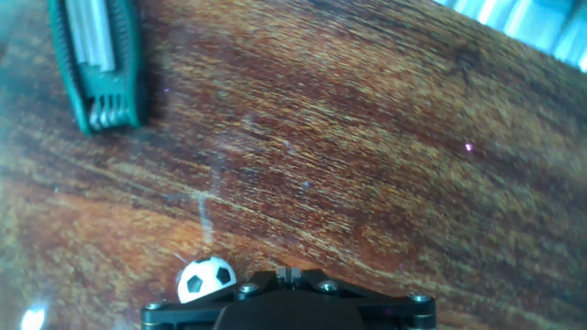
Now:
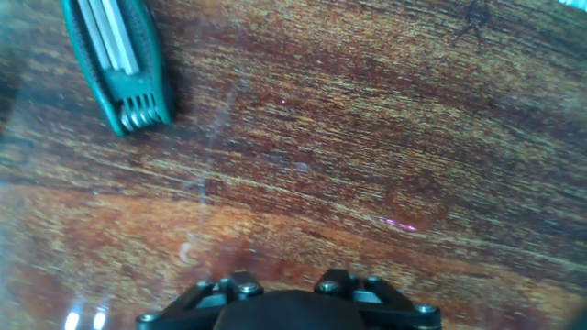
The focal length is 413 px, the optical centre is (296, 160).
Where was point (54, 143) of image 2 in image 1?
[22, 133]
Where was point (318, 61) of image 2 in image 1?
[300, 84]
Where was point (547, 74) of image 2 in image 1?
[533, 125]
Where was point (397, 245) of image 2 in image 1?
[362, 281]
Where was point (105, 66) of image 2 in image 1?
[82, 60]
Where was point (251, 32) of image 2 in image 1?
[236, 46]
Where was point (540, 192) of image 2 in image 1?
[517, 244]
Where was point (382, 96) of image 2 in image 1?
[360, 127]
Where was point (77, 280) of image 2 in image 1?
[26, 281]
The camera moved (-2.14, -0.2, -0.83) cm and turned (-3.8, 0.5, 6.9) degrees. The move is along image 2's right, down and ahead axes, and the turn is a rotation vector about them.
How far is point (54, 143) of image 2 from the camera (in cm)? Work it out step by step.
In image 1: (22, 133)
Lens distortion: small
Corrected for the turn = (22, 133) rotated by (3.8, -0.5, -6.9) degrees = (13, 139)
Disparity in x = 13 - 54 = -41 px
Pixels from centre = 13 - 296 = -283 px
Depth = (focal length × move right - pixels from centre × move ahead) / disparity = (413 × (-2.14) - (-283) × (-0.83)) / (-41) = (-883.82 - 234.89) / (-41) = -1118.71 / (-41) = 27.3 cm
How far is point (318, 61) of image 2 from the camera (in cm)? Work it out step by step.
In image 1: (300, 84)
Lens distortion: small
Corrected for the turn = (300, 84) rotated by (3.8, -0.5, -6.9) degrees = (285, 56)
Disparity in x = 285 - 318 = -33 px
Pixels from centre = 285 - 296 = -11 px
Depth = (focal length × move right - pixels from centre × move ahead) / disparity = (413 × (-2.14) - (-11) × (-0.83)) / (-33) = (-883.82 - 9.13) / (-33) = -892.95 / (-33) = 27.1 cm
